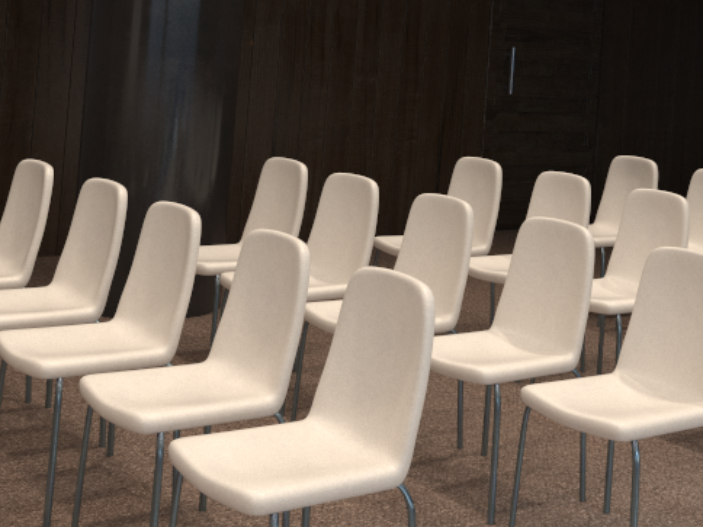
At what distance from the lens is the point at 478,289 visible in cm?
792

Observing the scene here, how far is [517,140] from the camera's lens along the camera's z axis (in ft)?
33.8

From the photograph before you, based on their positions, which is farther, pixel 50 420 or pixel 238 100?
pixel 238 100

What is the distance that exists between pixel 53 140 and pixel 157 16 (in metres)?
1.89

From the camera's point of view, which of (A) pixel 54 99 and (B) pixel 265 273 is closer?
(B) pixel 265 273

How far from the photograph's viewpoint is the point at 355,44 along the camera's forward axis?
30.0ft

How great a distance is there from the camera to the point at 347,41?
9098mm

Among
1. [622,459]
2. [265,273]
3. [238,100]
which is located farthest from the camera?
[238,100]

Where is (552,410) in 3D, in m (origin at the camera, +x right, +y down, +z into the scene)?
(0.60, 0.42, 3.89)

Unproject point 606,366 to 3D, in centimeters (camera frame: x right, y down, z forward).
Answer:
(122, 49, 627)

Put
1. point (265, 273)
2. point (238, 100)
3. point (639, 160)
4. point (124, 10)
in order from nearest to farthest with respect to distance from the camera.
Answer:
point (265, 273) < point (124, 10) < point (639, 160) < point (238, 100)

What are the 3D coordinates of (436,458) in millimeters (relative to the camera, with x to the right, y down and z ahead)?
(313, 685, 4840)

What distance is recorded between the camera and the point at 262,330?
3.97 meters

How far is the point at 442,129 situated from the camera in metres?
9.76

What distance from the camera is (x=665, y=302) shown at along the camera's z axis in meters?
4.17

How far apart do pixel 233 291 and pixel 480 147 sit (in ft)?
20.3

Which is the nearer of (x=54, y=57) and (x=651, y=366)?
(x=651, y=366)

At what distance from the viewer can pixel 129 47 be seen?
642cm

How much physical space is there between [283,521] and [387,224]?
19.4ft

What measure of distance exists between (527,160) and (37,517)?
6858 mm

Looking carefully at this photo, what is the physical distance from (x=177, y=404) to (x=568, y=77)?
24.4 ft

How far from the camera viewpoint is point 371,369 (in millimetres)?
3479

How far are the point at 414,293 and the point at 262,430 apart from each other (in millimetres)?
544
